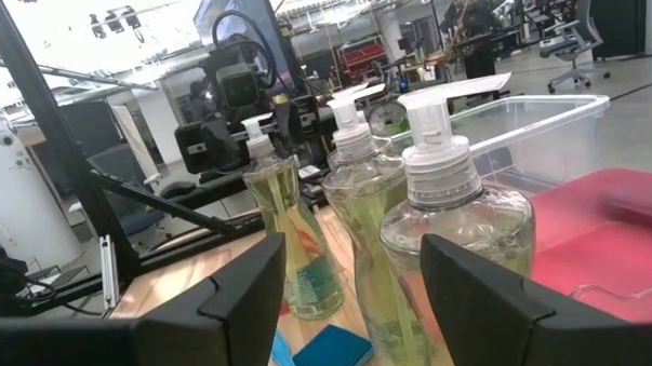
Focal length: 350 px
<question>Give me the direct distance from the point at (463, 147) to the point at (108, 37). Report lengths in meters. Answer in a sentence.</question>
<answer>The direct distance between the point at (463, 147) and the point at (108, 37) works out to 5.11 metres.</answer>
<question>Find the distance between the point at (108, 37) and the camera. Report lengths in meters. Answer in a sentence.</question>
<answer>The distance between the lens and the point at (108, 37) is 4.15 metres.</answer>
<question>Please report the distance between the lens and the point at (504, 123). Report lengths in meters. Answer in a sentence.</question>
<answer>The range from the camera to the point at (504, 123) is 0.57 metres.</answer>
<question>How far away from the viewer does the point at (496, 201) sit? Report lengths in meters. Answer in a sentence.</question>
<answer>The distance from the camera to the point at (496, 201) is 0.14 metres.</answer>
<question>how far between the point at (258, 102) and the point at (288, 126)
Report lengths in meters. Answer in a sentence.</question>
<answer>As the crow flies, the point at (258, 102) to the point at (288, 126) is 0.05 metres.</answer>
